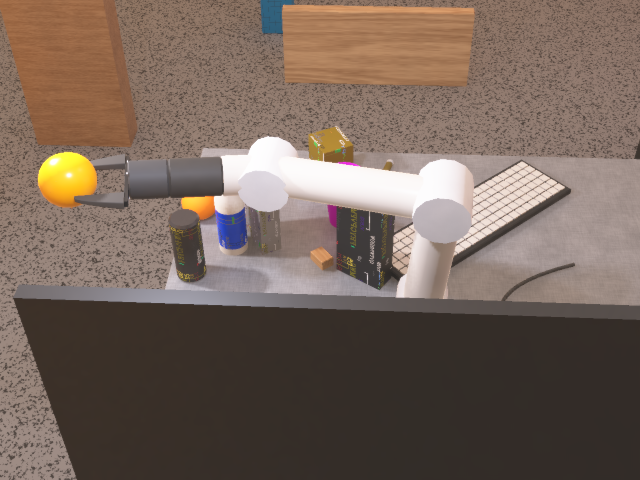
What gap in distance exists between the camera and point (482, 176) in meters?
1.79

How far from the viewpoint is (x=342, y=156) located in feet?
5.68

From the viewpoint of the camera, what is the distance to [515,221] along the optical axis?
5.439ft

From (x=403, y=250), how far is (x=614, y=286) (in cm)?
37.8

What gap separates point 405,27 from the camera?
11.021 feet

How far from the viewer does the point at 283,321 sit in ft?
2.98

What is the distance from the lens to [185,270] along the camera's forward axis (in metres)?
1.54

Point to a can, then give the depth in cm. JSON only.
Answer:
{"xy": [187, 245], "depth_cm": 150.1}

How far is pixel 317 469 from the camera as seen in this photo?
1.08 m

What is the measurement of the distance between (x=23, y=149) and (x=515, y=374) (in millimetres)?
2685

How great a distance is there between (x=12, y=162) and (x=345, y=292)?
80.35 inches

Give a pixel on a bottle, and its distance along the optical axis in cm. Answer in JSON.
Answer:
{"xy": [231, 224], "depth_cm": 156.5}

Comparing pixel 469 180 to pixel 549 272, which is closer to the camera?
pixel 469 180

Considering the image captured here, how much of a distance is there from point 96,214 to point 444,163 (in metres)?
1.99

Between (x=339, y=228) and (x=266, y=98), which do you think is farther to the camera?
(x=266, y=98)

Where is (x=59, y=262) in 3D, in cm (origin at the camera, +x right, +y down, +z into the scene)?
(-82.9, 7.2, 277.4)

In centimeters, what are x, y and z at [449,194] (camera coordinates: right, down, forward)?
(16.9, -5.9, 113.8)

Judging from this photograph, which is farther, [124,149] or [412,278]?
[124,149]

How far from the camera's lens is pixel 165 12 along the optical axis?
4.03 metres
